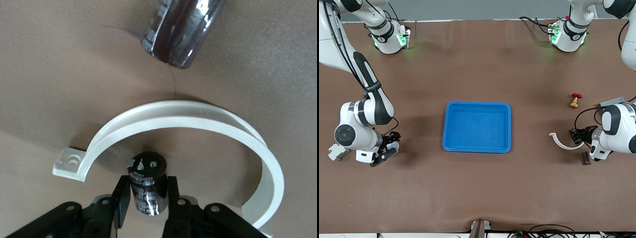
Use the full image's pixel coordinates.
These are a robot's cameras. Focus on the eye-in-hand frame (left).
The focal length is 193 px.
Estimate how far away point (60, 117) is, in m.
0.147
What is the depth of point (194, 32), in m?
0.087
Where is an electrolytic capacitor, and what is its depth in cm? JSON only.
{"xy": [147, 184], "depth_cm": 13.5}
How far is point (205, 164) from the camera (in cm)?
16.5
